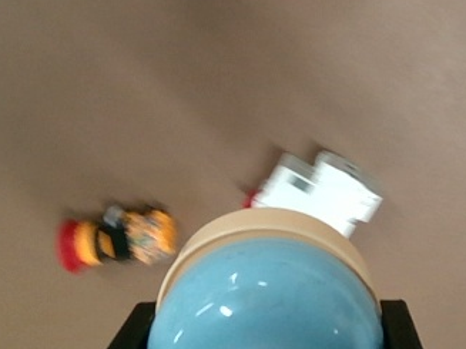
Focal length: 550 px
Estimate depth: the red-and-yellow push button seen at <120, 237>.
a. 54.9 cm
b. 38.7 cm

b.

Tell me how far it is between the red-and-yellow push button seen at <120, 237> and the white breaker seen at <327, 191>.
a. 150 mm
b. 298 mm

a.

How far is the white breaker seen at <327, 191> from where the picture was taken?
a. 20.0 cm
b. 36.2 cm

b.

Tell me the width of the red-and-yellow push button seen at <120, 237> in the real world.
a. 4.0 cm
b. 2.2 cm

a.

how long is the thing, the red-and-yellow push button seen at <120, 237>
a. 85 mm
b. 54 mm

a.

